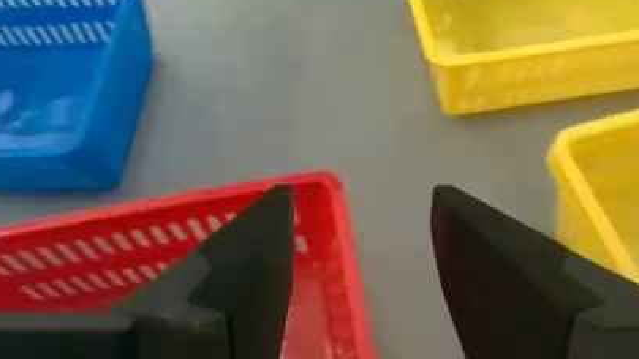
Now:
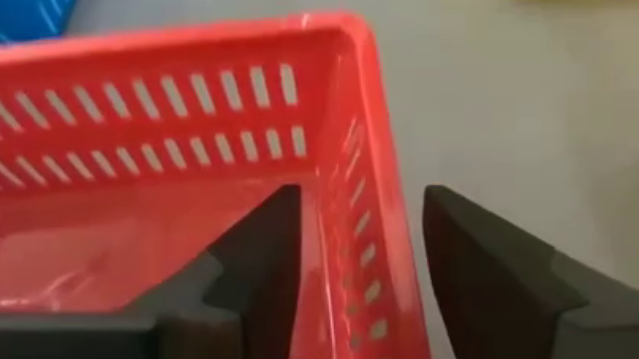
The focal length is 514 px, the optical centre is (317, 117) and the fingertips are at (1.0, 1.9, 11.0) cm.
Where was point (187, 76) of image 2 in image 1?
[206, 217]
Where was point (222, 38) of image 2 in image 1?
[234, 194]
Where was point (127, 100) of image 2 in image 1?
[167, 234]
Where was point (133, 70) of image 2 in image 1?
[173, 216]
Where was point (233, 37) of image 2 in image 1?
[242, 192]
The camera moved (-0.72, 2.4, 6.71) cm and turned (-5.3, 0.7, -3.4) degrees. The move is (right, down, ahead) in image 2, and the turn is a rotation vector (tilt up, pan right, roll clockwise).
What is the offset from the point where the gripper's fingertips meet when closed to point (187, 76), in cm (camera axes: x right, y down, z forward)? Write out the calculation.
Same point in image 1: (206, 217)
Lens distortion: small
With the camera's turn undone = (206, 217) rotated by (5.3, -0.7, 3.4) degrees = (197, 162)
Disparity in y = 162 - 76 = 86 px
Pixels from centre = 162 - 117 = 45 px
Depth = (focal length * move down - pixels from centre * move ahead) / disparity = (514 * 2.4 - 45 * 6.71) / 86 = (1233.6 - 301.95) / 86 = 931.65 / 86 = 10.8 cm
Right of the camera = (x - centre x) * depth / focal length = (187 - 317) * 10.8 / 514 = -2.7 cm
Down from the camera = (y - centre y) * depth / focal length = (76 - 117) * 10.8 / 514 = -0.9 cm
From the fingertips = (right, down, depth) - fingertips = (-2.7, -0.9, 10.8) - (1.0, 1.9, 11.0) = (-3.7, -2.8, -0.2) cm
Between the fingers? no
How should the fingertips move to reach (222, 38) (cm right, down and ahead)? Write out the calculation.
Same point in image 1: (234, 194)
Lens distortion: small
With the camera's turn undone = (234, 194) rotated by (5.3, -0.7, 3.4) degrees = (225, 141)
Disparity in y = 141 - 38 = 103 px
Pixels from centre = 141 - 117 = 24 px
Depth = (focal length * move down - pixels from centre * move ahead) / disparity = (514 * 2.4 - 24 * 6.71) / 103 = (1233.6 - 161.04) / 103 = 1072.56 / 103 = 10.4 cm
Right of the camera = (x - centre x) * depth / focal length = (222 - 317) * 10.4 / 514 = -1.9 cm
Down from the camera = (y - centre y) * depth / focal length = (38 - 117) * 10.4 / 514 = -1.6 cm
From the fingertips = (right, down, depth) - fingertips = (-1.9, -1.6, 10.4) - (1.0, 1.9, 11.0) = (-2.9, -3.5, -0.6) cm
Between the fingers? no
